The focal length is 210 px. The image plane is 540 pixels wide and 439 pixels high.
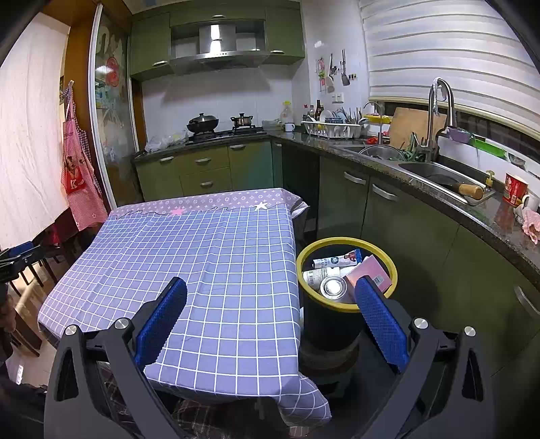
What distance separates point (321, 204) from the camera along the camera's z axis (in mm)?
1166

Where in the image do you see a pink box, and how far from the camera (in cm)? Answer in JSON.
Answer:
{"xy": [372, 269], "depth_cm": 37.6}

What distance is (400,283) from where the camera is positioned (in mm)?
629

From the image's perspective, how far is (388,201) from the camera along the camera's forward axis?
0.64 metres

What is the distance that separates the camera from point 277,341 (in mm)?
245

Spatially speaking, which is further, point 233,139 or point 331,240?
point 233,139

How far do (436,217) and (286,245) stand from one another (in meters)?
0.45

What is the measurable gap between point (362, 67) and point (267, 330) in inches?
69.45

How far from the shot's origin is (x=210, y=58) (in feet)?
4.57

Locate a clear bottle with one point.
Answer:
(331, 287)

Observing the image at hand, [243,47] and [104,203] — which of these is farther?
[243,47]

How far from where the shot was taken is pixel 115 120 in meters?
1.16

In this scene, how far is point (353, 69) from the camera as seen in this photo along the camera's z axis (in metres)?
1.21

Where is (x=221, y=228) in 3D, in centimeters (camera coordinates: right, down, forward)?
(-11.4, 1.4, 51.0)

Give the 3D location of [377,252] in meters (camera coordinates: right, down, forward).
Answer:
(0.275, 0.073, 0.463)

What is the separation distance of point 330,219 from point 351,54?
1379mm

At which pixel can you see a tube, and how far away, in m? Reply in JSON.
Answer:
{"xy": [337, 261], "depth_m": 0.468}

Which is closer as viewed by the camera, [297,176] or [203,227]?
[203,227]

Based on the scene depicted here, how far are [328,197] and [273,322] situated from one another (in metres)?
0.90

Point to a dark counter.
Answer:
[491,219]

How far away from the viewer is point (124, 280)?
0.35 m
